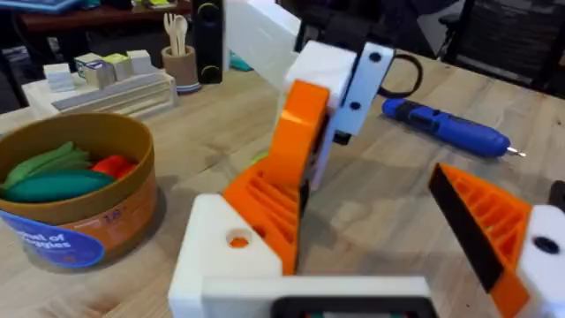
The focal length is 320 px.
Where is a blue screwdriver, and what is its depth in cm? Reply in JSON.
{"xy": [460, 132], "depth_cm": 50.9}
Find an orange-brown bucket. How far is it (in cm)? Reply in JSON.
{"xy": [83, 230], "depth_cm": 26.4}
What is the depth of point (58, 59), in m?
2.38
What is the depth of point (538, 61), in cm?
144.5
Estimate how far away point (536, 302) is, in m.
0.10
